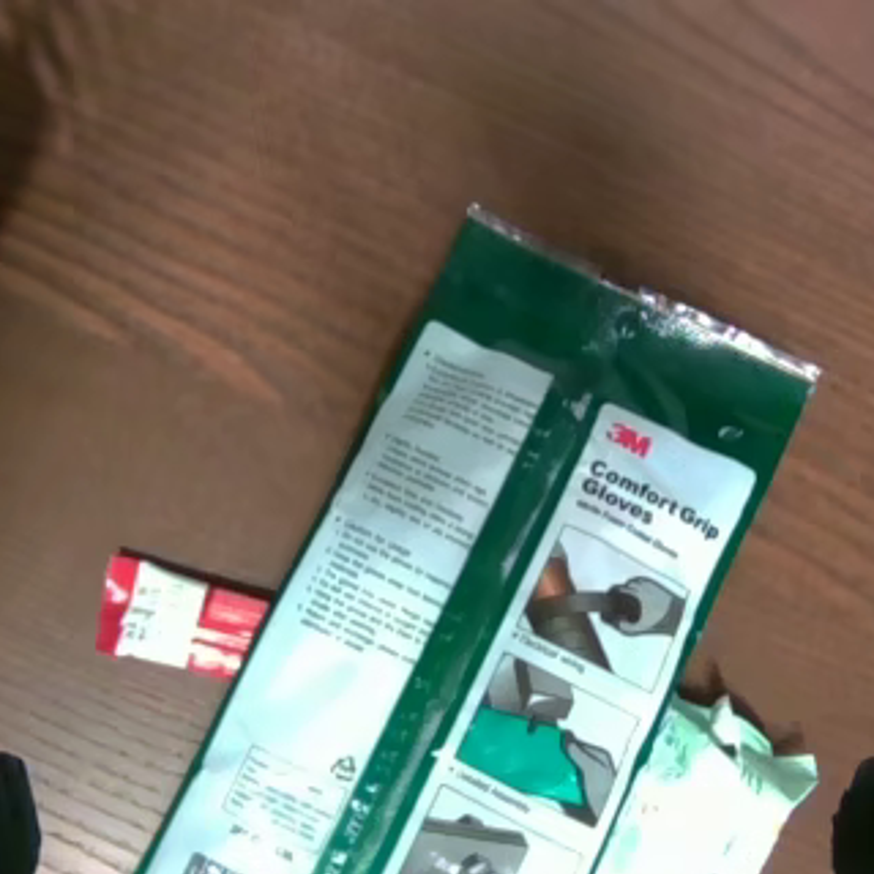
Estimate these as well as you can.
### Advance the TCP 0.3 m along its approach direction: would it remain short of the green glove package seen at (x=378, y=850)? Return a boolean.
false

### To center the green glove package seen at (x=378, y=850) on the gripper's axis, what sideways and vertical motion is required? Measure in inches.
left 0.6 in, down 6.1 in

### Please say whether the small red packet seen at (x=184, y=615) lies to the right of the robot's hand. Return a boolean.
false

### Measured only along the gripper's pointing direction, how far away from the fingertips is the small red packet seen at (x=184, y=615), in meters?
0.184 m

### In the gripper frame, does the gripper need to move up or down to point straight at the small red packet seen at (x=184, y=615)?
down

